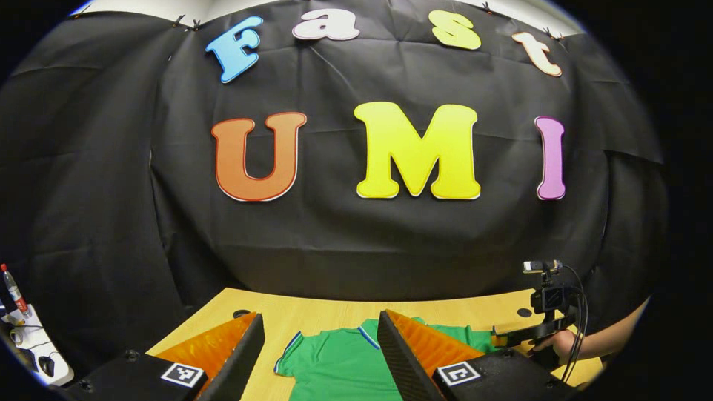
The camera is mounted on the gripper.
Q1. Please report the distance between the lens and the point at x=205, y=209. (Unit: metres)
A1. Depth: 0.449 m.

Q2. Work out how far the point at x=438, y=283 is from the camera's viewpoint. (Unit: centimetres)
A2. I'd say 46.1 cm.

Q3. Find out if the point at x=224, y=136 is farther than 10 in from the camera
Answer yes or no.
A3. Yes.

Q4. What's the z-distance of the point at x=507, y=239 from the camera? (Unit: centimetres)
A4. About 44.2 cm.

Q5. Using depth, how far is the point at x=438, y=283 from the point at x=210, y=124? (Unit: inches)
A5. Somewhere around 24.9 in.

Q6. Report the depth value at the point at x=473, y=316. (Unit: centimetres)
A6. Somewhere near 34.3 cm.

